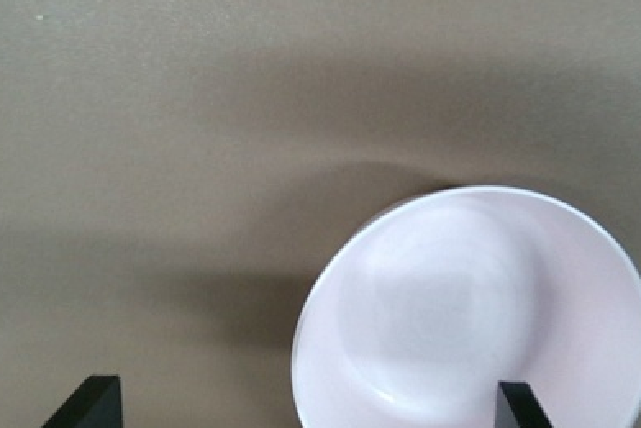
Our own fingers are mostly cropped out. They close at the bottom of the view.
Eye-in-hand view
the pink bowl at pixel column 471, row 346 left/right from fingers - right 6 cm
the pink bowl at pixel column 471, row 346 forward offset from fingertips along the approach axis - 8 cm
